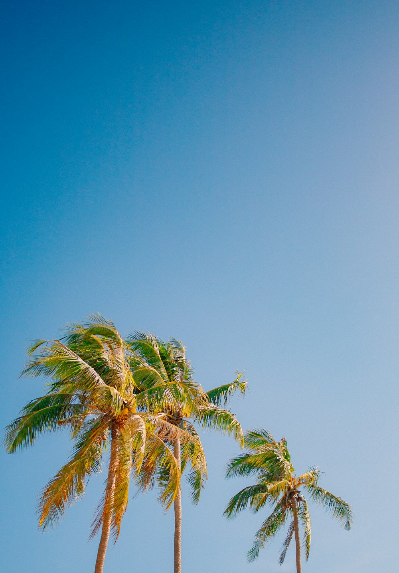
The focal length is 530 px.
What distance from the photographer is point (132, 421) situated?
14641 millimetres

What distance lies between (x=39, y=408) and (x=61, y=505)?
2.95 m

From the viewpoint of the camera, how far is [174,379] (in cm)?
1997

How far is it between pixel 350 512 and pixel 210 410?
8.61 metres

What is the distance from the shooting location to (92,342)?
52.5ft

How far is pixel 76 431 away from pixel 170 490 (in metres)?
3.34

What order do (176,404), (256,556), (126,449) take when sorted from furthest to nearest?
(256,556)
(176,404)
(126,449)

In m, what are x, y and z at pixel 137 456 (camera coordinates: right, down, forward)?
(-1.71, 4.68, 14.47)

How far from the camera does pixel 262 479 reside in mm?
23297

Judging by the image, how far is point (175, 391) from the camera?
53.9ft

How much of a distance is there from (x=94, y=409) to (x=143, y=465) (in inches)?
159

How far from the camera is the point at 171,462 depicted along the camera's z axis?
1531 cm

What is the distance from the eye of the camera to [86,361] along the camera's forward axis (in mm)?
15656

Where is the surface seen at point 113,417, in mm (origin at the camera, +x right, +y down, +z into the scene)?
(-2459, 3754, 15086)

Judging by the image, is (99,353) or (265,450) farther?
(265,450)

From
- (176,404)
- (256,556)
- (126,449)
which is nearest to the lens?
(126,449)

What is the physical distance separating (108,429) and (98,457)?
3.61 feet

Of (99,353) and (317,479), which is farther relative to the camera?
(317,479)

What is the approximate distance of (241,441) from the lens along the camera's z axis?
766 inches

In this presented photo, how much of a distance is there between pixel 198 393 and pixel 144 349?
4.02 m

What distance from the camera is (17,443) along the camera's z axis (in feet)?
50.4

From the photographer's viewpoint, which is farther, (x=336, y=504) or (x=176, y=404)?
(x=336, y=504)

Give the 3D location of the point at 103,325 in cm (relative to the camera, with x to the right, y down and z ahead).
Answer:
(-294, 118, 1603)
